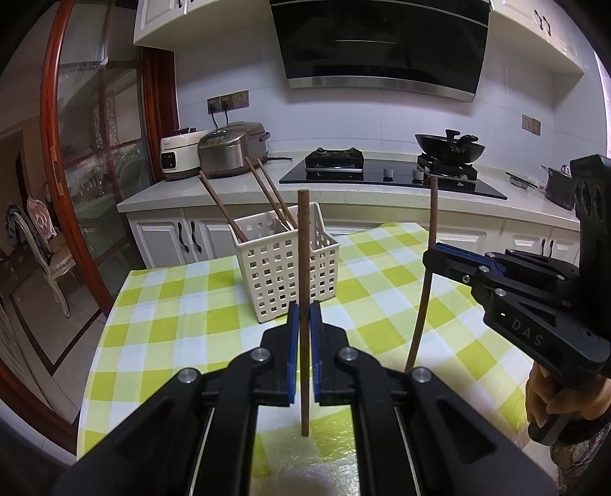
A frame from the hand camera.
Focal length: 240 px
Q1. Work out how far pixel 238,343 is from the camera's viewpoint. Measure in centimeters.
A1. about 32.2 cm

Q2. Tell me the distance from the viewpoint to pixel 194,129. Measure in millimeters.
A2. about 1017 mm

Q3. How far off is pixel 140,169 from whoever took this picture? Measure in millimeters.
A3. about 1089 mm

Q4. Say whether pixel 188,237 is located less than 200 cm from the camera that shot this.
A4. yep

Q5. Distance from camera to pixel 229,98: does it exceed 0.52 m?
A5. yep

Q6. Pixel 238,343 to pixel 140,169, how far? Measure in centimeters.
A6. about 132.1 cm

